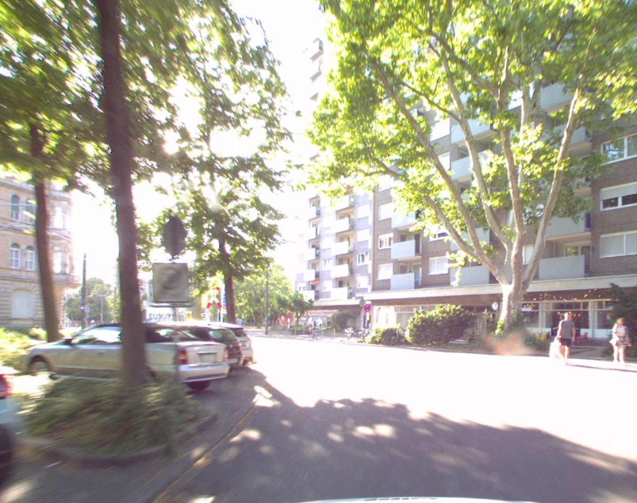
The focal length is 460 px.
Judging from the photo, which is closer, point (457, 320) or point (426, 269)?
point (457, 320)

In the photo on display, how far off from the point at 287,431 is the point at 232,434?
0.75 metres

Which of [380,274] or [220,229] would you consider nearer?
[220,229]

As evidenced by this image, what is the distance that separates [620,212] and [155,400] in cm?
2773

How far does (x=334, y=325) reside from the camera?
48.0 m

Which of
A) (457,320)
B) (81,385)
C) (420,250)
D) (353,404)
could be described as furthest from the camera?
(420,250)

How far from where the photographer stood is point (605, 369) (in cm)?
1312

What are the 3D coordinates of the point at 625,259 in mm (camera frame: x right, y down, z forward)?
(17580, 317, 24406)

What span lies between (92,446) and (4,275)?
4666 cm

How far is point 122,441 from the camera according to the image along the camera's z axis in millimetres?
5311

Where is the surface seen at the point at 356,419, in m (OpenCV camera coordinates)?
(0.59, 2.58, 6.96)

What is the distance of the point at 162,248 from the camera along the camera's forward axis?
20358 mm

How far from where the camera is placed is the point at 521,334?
69.1 ft

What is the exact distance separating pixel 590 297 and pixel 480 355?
10.8 metres

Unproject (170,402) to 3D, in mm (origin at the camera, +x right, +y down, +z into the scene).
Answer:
(-1859, 1927, 6130)

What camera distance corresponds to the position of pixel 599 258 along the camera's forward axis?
84.3 ft

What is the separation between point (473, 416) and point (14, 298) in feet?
159

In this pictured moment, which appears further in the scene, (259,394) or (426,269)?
(426,269)

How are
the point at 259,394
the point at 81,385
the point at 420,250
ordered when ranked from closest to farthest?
the point at 81,385 → the point at 259,394 → the point at 420,250

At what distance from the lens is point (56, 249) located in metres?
49.7

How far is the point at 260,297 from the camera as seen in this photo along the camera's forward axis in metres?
79.9

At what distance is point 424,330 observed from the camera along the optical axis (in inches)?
1050

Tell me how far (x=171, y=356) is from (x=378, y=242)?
3632cm
